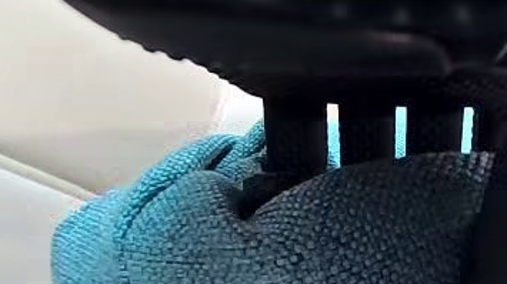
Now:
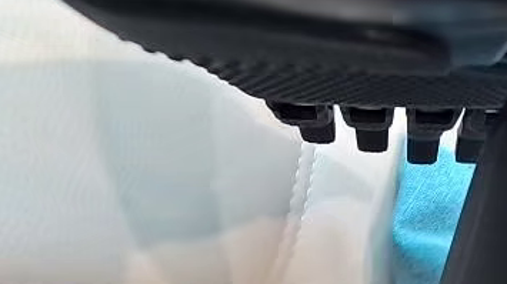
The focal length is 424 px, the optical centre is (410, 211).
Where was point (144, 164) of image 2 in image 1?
[116, 122]
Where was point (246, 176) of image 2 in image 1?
[158, 137]
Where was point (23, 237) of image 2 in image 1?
[64, 139]
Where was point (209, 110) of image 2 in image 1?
[150, 104]
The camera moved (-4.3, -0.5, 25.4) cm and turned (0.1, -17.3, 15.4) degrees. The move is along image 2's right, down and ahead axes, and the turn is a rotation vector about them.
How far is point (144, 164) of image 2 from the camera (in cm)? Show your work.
Same point in image 1: (116, 122)
Lens distortion: small
With the camera's turn undone = (116, 122) rotated by (-0.1, 17.3, -15.4) degrees = (265, 189)
Parallax in x = 265 − 144 = 121 px
Pixels from centre = 265 − 410 = -145 px
Depth = (focal length × move right − pixels from centre × move ahead) / parallax = (424 × (-4.3) − (-145) × 25.4) / 121 = (-1823.2 − (-3683)) / 121 = 1859.8 / 121 = 15.4 cm
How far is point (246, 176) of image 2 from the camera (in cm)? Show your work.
Same point in image 1: (158, 137)
Lens distortion: small
With the camera's turn undone = (158, 137) rotated by (-0.1, 17.3, -15.4) degrees = (299, 192)
Parallax in x = 299 − 246 = 53 px
Pixels from centre = 299 − 410 = -111 px
Depth = (focal length × move right − pixels from centre × move ahead) / parallax = (424 × (-4.3) − (-111) × 25.4) / 53 = (-1823.2 − (-2819.4)) / 53 = 996.2 / 53 = 18.8 cm
